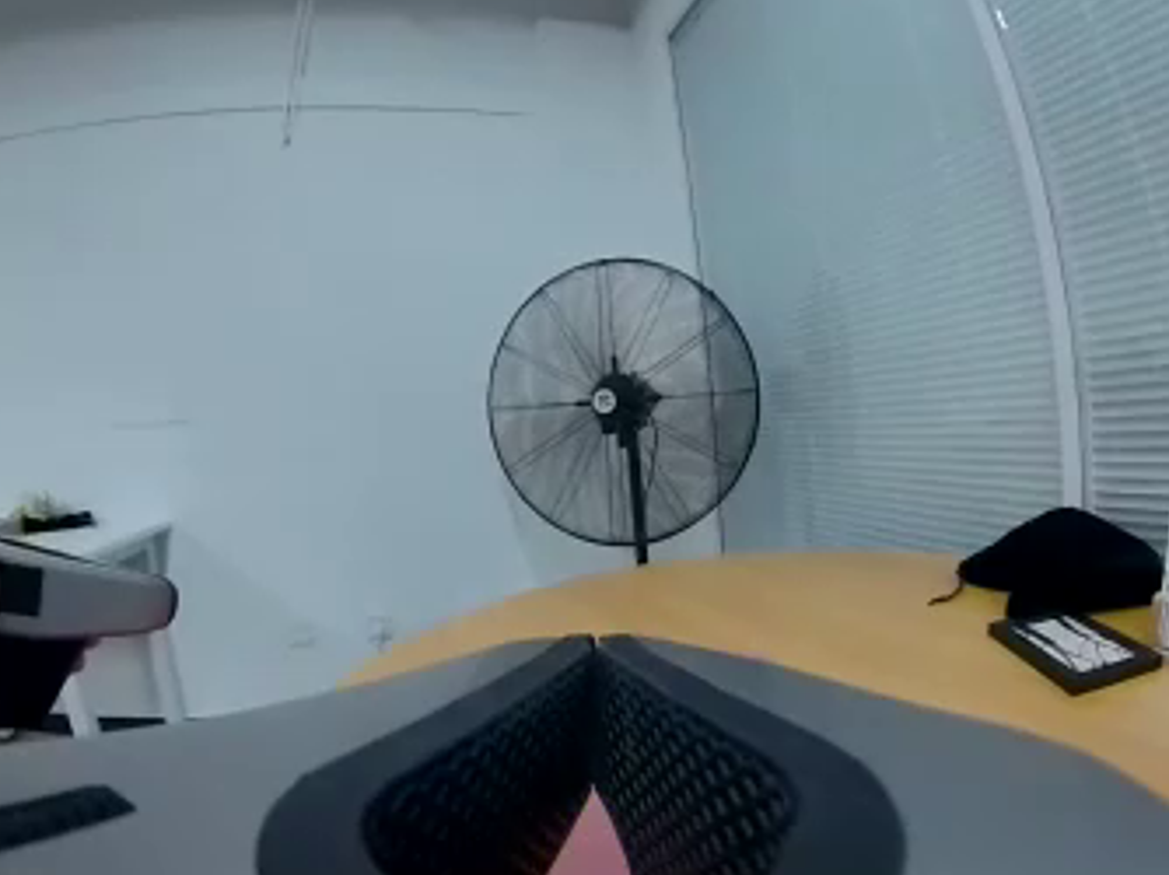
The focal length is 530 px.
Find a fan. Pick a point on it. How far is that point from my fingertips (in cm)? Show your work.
Where the fingertips would meet: at (579, 622), depth ~ 10.7 cm
Fan: at (621, 397), depth ~ 137.3 cm
Ahead = object depth - fingertip depth = 137.3 - 10.7 = 126.6 cm
Right of the fingertips ~ 3.1 cm
Down from the fingertips ~ 0.7 cm
Total distance = sqrt(ahead**2 + right**2 + down**2) = sqrt(126.6**2 + 3.1**2 + 0.7**2) = 126.6 cm
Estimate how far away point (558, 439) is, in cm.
139.1
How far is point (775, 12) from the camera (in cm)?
119.6
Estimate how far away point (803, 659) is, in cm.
49.1
